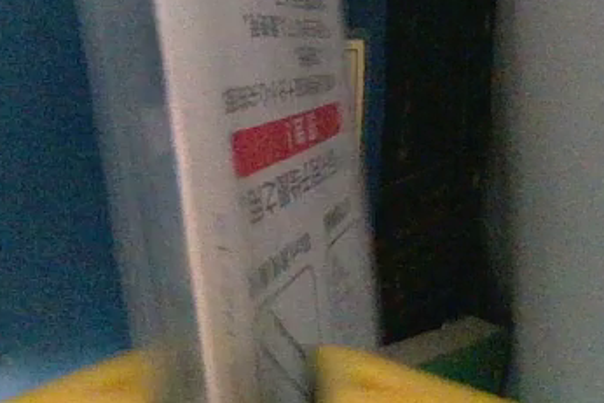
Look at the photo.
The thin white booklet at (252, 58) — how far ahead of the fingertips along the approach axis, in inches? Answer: About 1.1 in.
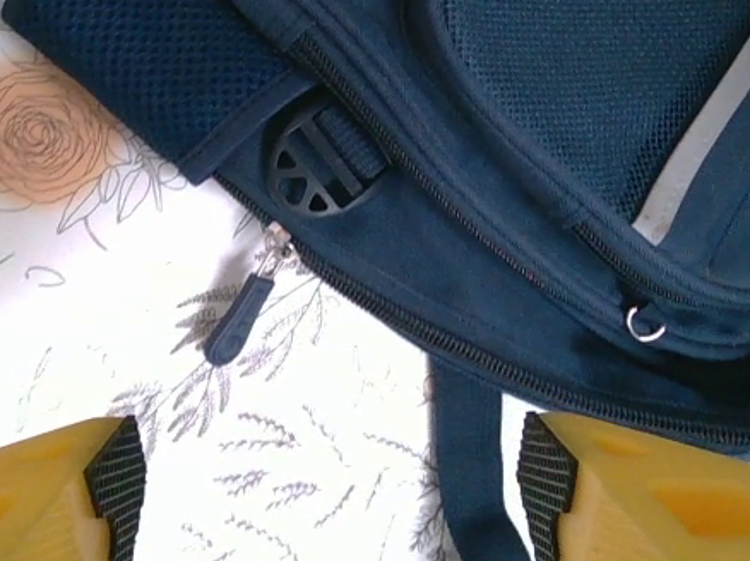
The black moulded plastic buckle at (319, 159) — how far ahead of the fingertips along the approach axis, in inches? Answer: About 4.1 in.
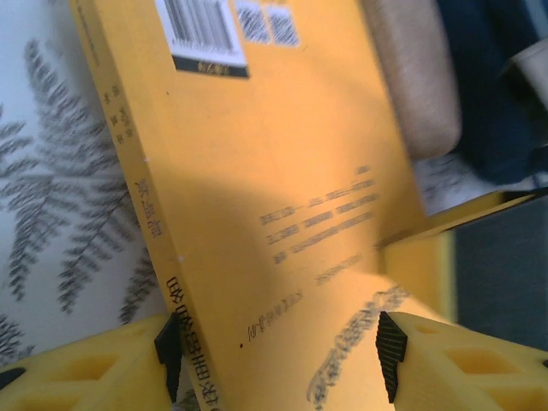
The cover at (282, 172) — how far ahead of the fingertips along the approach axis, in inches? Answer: About 1.9 in.
